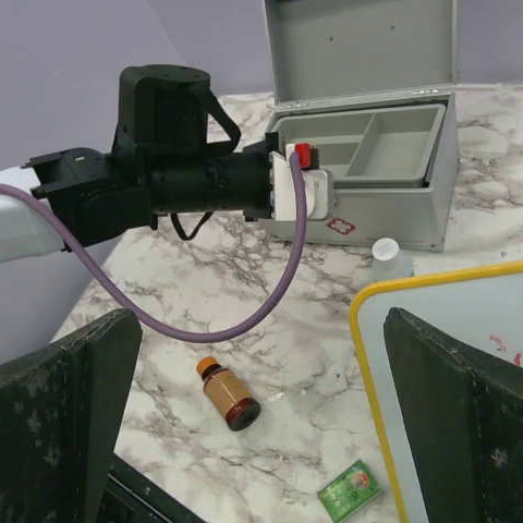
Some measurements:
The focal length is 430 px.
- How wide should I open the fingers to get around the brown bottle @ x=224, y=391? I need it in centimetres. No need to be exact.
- 4 centimetres
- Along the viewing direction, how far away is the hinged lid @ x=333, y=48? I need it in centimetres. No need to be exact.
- 60 centimetres
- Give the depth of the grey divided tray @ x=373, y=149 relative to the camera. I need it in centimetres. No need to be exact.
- 56 centimetres
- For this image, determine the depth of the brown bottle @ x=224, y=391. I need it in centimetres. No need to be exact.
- 51 centimetres
